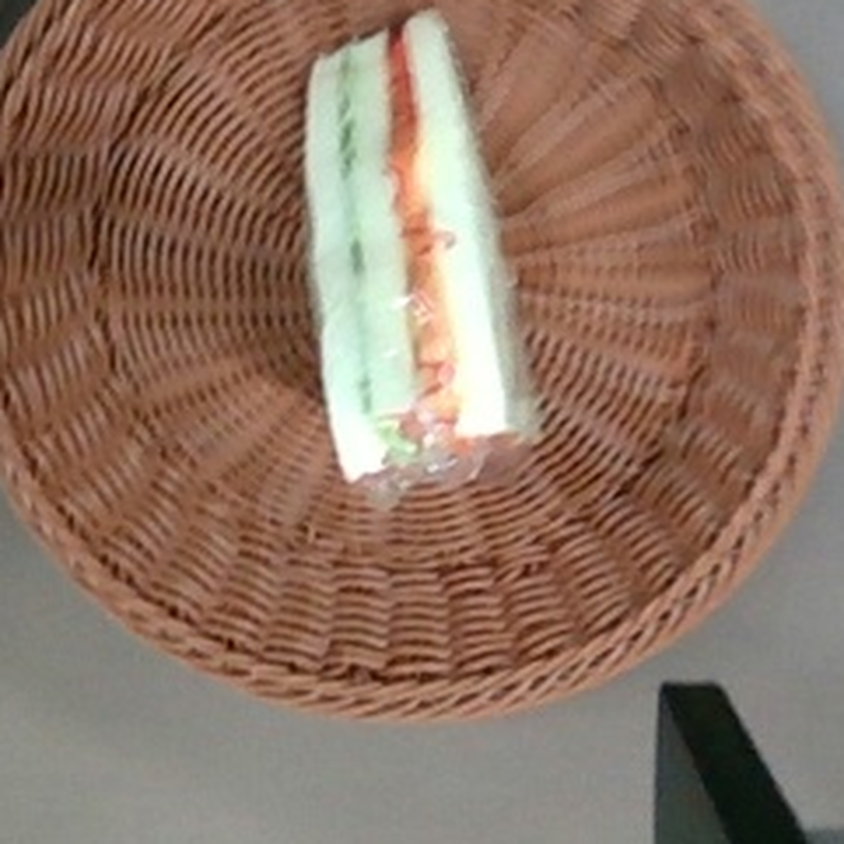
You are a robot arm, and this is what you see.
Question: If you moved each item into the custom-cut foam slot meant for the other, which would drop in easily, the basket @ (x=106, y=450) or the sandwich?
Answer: The sandwich.

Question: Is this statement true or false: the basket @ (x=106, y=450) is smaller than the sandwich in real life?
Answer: False.

